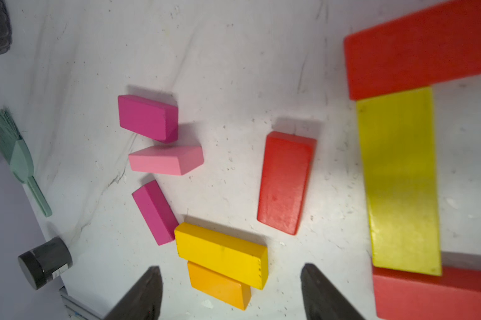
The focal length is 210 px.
- gripper aim correction toward the long yellow bar at (400, 181) (centimetres; count left and down as positive): (-8, -3)
- approach-axis distance from fingertips to the long yellow bar at (400, 181) (centimetres): 3
